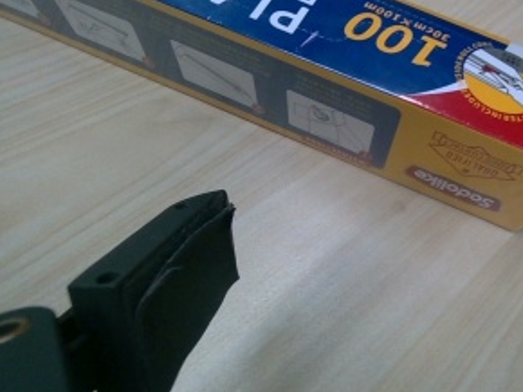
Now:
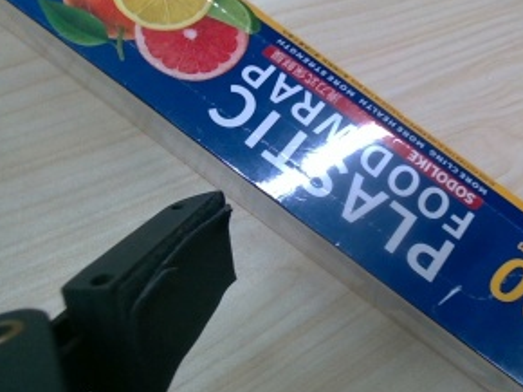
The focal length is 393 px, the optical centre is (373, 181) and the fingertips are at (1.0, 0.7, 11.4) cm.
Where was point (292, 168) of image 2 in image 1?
out of view
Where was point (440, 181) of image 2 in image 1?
out of view
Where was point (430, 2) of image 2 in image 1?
out of view
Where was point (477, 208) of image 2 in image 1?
out of view
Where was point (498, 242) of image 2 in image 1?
[347, 4]
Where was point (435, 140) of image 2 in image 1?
out of view
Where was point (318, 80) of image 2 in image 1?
out of view
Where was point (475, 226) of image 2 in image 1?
out of view
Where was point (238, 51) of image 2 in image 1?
out of view
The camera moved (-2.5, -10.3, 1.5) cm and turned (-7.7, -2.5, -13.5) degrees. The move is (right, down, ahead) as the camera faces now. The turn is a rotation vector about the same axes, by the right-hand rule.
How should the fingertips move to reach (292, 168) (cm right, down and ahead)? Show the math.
Match in image 1: out of view, so can't triangulate
Depth ≈ 11.6 cm
Right of the camera = (x − centre x) × depth ÷ focal length = (292 − 373) × 11.6 ÷ 393 = -2.4 cm
Down from the camera = (y − centre y) × depth ÷ focal length = (168 − 181) × 11.6 ÷ 393 = -0.4 cm
From the fingertips = (right, down, depth) − fingertips = (-2.4, -0.4, 11.6) − (1.0, 0.7, 11.4) = (-3.4, -1.1, 0.2) cm
Between the fingers? maybe
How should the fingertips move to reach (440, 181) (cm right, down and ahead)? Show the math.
Match in image 1: out of view, so can't triangulate
Depth ≈ 12.2 cm
Right of the camera = (x − centre x) × depth ÷ focal length = (440 − 373) × 12.2 ÷ 393 = 2.1 cm
Down from the camera = (y − centre y) × depth ÷ focal length = (181 − 181) × 12.2 ÷ 393 = 0.0 cm
From the fingertips = (right, down, depth) − fingertips = (2.1, 0.0, 12.2) − (1.0, 0.7, 11.4) = (1.1, -0.7, 0.8) cm
Between the fingers? maybe
